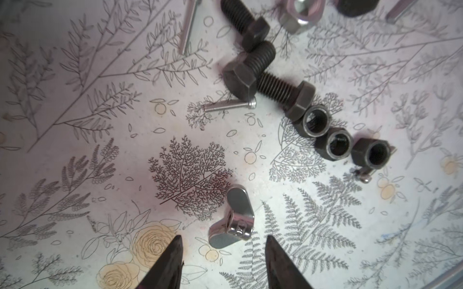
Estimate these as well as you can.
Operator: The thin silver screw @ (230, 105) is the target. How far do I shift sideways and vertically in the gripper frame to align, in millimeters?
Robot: 2 mm to the right / 63 mm up
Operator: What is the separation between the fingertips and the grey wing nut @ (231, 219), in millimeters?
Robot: 22 mm
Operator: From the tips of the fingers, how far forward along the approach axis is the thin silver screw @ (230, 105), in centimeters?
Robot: 5 cm
